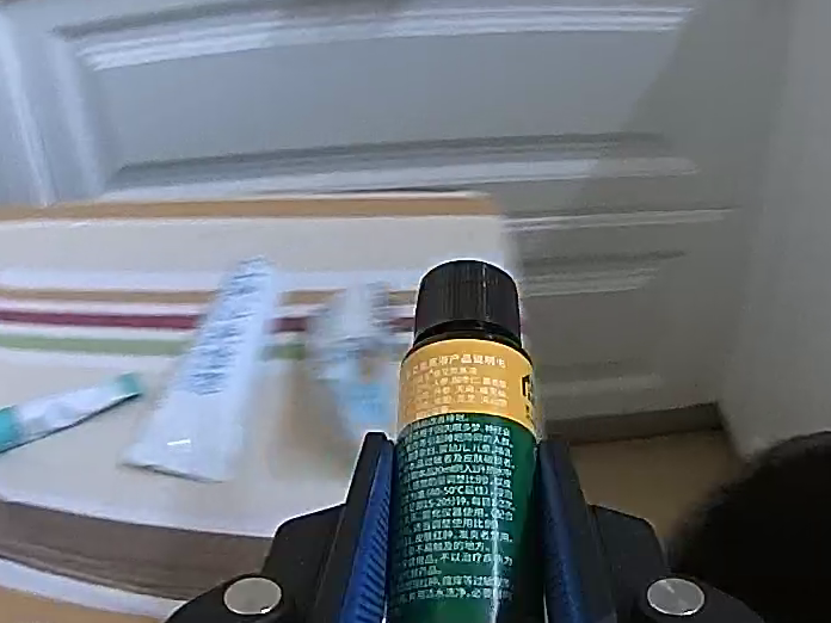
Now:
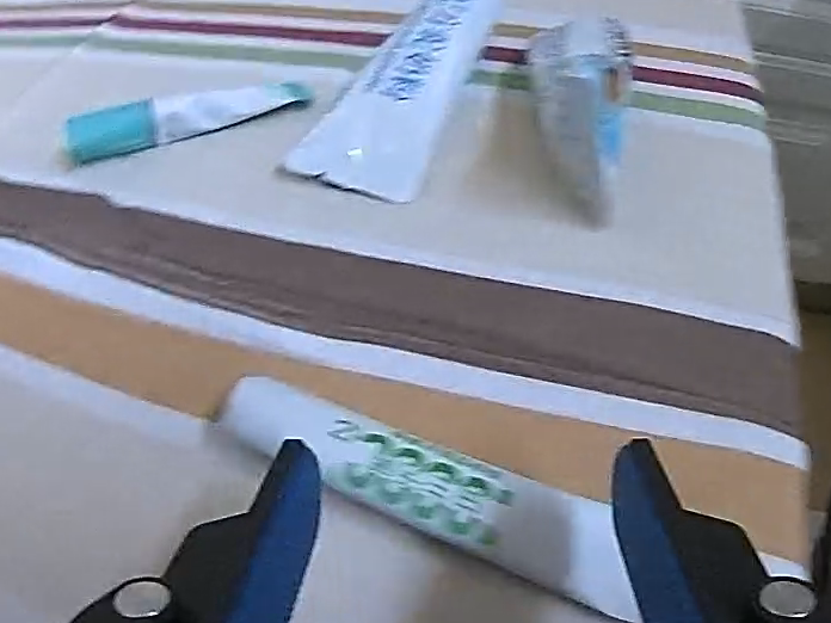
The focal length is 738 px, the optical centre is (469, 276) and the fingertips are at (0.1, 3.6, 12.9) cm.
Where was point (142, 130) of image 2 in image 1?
[13, 434]
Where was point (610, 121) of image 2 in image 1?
[372, 394]
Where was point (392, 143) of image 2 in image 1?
[208, 434]
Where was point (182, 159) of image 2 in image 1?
[48, 454]
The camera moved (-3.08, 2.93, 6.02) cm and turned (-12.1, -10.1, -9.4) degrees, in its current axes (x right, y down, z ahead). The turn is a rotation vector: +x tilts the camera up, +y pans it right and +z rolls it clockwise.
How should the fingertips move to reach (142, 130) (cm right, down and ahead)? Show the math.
Match in image 1: (13, 434)
Lens distortion: too large to triangulate
Estimated depth ≈ 23.1 cm
Right of the camera ≈ -11.1 cm
Down from the camera ≈ -5.0 cm
From the fingertips = (right, down, depth) - fingertips = (-11.1, -5.0, 23.1) - (0.1, 3.6, 12.9) = (-11.2, -8.6, 10.2) cm
Between the fingers? no
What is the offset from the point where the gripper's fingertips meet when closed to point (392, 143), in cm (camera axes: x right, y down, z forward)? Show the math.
Match in image 1: (208, 434)
Lens distortion: too large to triangulate
Estimated depth ≈ 22.0 cm
Right of the camera = (x - centre x) * depth / focal length = (392 - 469) * 22.0 / 738 = -2.3 cm
Down from the camera = (y - centre y) * depth / focal length = (143 - 276) * 22.0 / 738 = -4.0 cm
From the fingertips = (right, down, depth) - fingertips = (-2.3, -4.0, 22.0) - (0.1, 3.6, 12.9) = (-2.4, -7.6, 9.1) cm
Between the fingers? no
